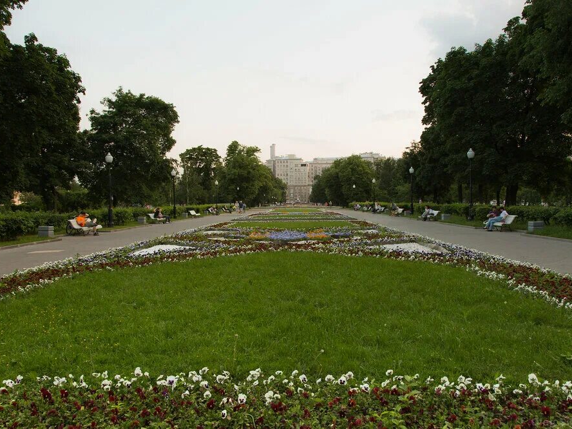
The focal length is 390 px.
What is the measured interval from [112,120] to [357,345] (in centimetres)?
3547

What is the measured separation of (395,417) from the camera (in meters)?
2.47

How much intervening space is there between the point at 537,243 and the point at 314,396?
12.9 m

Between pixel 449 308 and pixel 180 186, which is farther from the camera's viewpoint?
pixel 180 186

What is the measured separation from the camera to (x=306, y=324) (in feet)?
14.3

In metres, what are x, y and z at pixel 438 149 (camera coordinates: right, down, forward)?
(13.43, -5.73, 33.67)

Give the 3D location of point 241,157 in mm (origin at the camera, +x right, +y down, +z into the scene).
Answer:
(-7877, -10045, 67945)

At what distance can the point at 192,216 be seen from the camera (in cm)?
3598

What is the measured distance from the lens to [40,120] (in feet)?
59.2

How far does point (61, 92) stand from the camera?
64.3 ft

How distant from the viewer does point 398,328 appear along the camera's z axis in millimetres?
4282

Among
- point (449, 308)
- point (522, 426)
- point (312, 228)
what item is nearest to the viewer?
point (522, 426)

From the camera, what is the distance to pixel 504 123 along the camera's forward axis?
25408mm

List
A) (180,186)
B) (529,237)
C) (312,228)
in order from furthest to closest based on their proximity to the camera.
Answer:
(180,186) → (312,228) → (529,237)

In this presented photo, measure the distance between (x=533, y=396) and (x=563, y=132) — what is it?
90.9 feet

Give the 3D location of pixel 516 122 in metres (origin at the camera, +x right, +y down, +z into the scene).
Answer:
(15.15, -6.02, 25.12)

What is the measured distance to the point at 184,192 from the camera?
2612 inches

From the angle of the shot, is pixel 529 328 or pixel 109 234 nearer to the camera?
pixel 529 328

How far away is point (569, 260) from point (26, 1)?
2438 centimetres

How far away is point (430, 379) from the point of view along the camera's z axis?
121 inches

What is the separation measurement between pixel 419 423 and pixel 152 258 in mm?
7418

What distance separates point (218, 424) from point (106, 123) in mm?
36212

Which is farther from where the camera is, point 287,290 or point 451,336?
point 287,290
